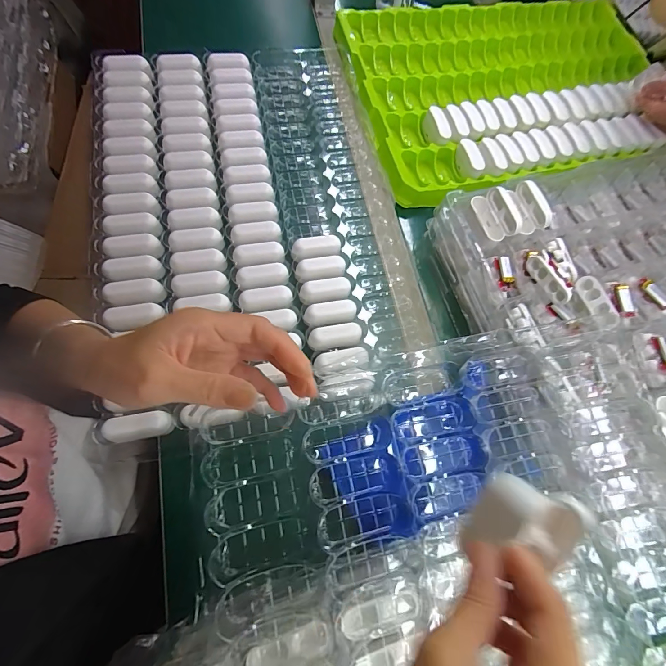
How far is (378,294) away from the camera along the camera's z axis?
17.62 inches

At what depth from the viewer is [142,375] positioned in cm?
19.4

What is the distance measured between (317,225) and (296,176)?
88 millimetres

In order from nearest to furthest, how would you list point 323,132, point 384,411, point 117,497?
point 384,411
point 117,497
point 323,132

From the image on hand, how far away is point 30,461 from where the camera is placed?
24.1cm

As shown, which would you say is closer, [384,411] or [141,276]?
[384,411]

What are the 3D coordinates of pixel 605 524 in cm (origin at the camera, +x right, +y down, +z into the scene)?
(23.6, 16.6, 29.5)

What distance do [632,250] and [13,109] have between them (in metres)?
1.201

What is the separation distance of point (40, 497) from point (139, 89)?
20.84 inches

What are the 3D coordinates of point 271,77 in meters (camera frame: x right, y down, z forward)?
(-0.101, -0.419, 0.558)

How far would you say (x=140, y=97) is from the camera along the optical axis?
1.597 ft

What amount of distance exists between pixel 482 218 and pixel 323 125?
294 millimetres

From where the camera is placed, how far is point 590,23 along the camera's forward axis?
66.4 centimetres

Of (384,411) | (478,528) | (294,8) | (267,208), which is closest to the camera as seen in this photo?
(478,528)

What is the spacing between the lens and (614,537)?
28.9 centimetres

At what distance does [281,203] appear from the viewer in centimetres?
46.4

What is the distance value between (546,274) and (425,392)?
0.209 metres

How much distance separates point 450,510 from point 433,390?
10.1 centimetres

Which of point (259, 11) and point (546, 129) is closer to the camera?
point (546, 129)

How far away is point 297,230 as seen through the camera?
462mm

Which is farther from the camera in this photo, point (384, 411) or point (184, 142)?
point (184, 142)

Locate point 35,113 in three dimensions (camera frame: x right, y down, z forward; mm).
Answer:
(-699, -517, 799)

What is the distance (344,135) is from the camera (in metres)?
0.535
